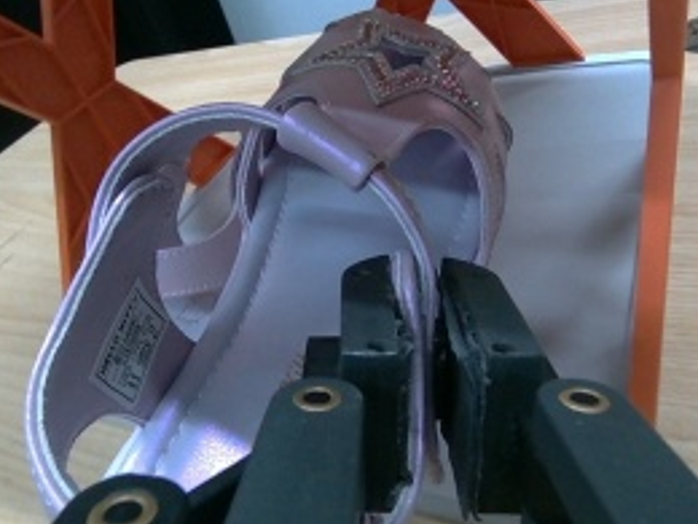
Locate the grey shelf floor and estimate the distance from the camera (centimeters).
Answer: (578, 202), 23.0 cm
I want to know how far point (186, 44) is from point (624, 232).
Answer: 146.9 cm
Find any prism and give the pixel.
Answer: no prism in view
At which pixel can you see any orange side struts, and how far away, in centimeters?
Answer: (84, 68), 26.3 cm
